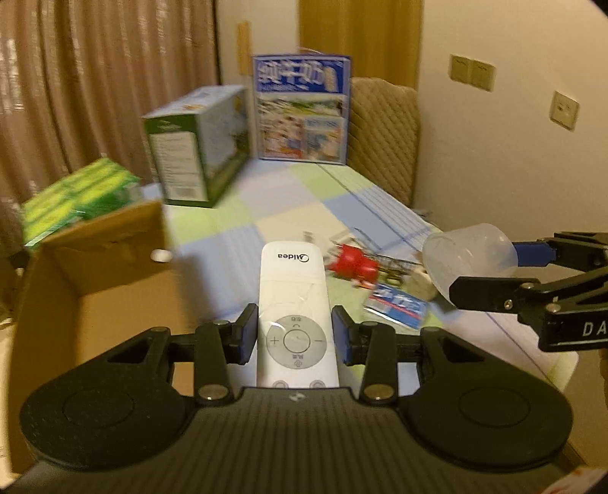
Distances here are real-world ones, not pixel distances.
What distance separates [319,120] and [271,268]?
56.1 centimetres

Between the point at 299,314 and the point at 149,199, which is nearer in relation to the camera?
the point at 299,314

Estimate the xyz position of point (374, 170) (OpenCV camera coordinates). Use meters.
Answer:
(0.259, -0.234, 0.905)

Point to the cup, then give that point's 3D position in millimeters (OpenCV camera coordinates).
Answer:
(469, 255), at (104, 8, 148)

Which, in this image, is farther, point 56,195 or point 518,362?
point 56,195

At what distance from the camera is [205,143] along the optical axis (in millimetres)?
488

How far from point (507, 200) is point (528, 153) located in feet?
0.598

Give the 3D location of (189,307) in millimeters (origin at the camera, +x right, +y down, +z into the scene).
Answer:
(-153, 95, 376)

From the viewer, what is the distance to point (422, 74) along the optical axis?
2.756 ft

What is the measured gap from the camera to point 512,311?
10.8cm

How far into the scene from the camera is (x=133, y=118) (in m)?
1.158

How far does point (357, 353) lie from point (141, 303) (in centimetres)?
37.7

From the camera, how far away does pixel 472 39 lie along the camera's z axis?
60.1cm

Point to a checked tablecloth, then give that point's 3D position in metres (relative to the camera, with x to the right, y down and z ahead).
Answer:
(289, 198), at (-0.017, -0.089, 0.589)

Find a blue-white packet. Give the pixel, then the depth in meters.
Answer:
(395, 304), 0.340 meters

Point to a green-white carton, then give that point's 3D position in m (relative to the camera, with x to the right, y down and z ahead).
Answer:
(198, 148), at (-0.181, -0.168, 0.478)

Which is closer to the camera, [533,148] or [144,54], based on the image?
[533,148]

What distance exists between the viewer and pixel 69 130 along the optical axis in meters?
0.937

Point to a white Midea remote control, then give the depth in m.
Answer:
[295, 304], 0.153 m

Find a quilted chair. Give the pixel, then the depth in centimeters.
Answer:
[384, 133], 84.6 centimeters

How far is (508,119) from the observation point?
63.0 cm

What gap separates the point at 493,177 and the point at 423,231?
0.520 metres

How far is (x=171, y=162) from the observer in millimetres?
504
